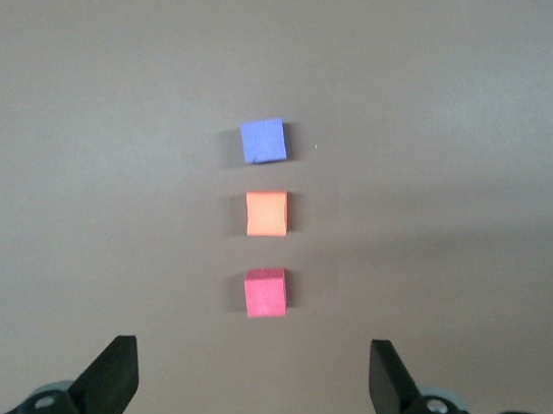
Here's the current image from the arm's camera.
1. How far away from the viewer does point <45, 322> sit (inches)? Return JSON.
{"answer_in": 26.8}
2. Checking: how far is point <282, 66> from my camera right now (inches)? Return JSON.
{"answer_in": 24.6}
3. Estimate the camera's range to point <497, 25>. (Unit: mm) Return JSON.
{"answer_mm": 606}
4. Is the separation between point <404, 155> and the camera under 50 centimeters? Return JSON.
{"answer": false}
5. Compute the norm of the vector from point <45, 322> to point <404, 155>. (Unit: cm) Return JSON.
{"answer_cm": 67.2}
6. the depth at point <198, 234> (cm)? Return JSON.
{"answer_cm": 65.5}
